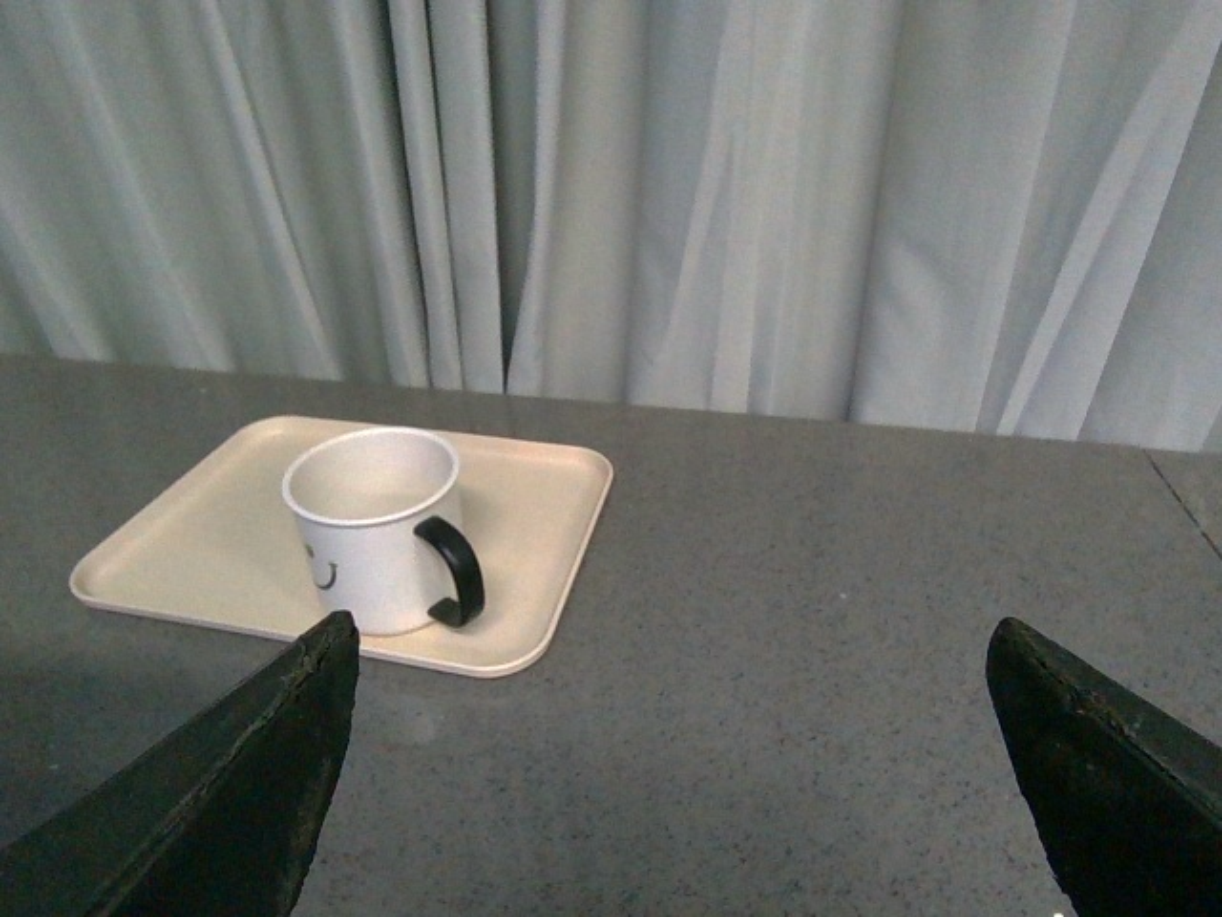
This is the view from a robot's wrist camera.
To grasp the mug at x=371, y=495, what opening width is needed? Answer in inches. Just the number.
3.3
